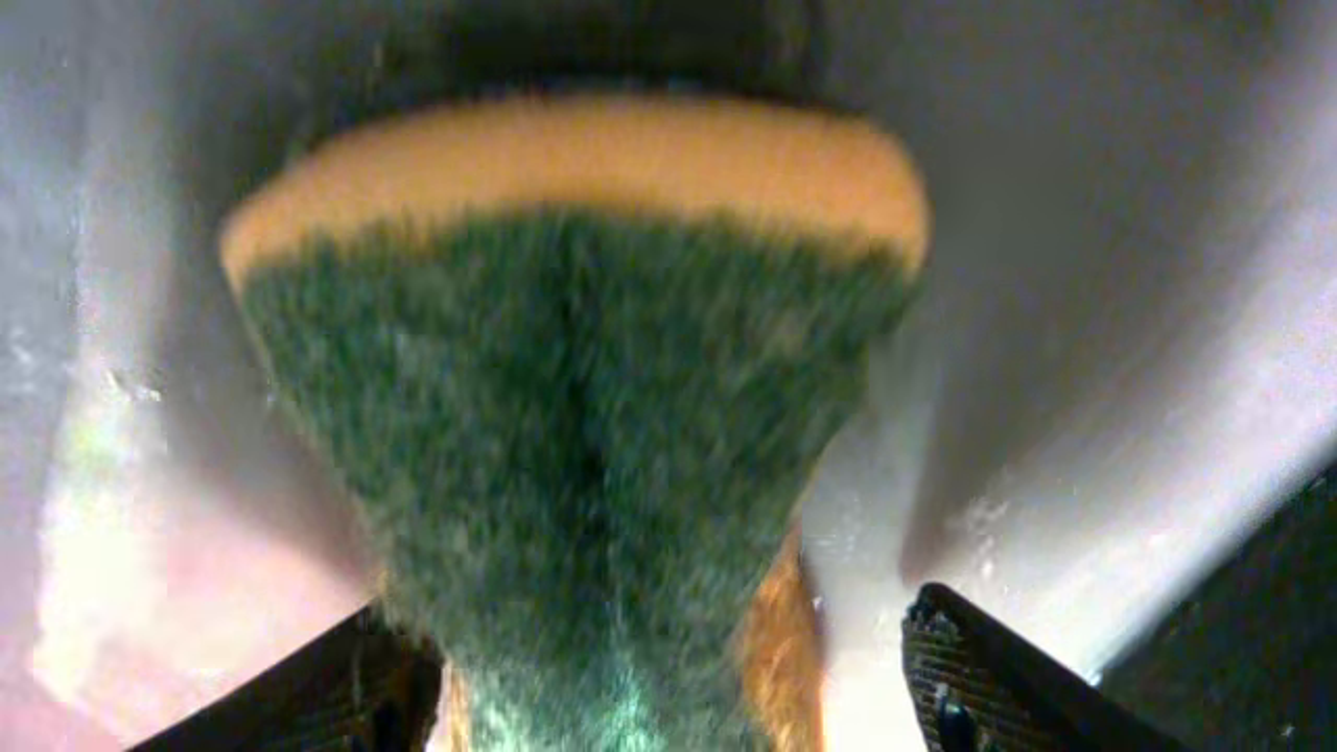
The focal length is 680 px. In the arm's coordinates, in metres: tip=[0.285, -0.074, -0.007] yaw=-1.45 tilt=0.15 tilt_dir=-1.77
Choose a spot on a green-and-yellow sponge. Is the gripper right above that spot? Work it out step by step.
Green-and-yellow sponge: pixel (575, 418)
Spot straight below the gripper: (667, 617)
Error right in the picture ≈ -0.010 m
Error up in the picture ≈ 0.042 m
Picture right, in the arm's axes = (cos(yaw), sin(yaw)) = (cos(-1.45), sin(-1.45)) = (0.121, -0.993)
Picture up, in the arm's axes = (-sin(yaw), cos(yaw)) = (0.993, 0.121)
Move = error right * picture right + error up * picture up = -0.010 * (0.121, -0.993) + 0.042 * (0.993, 0.121) = (0.040, 0.015) m
Target = tip + move = (0.285, -0.074) + (0.040, 0.015) = (0.325, -0.059) m
Distance to move = sqrt(0.040^2 + 0.015^2) = 0.043 m
Lined up (within 0.02 m)? 0.043 >= 0.02, so no
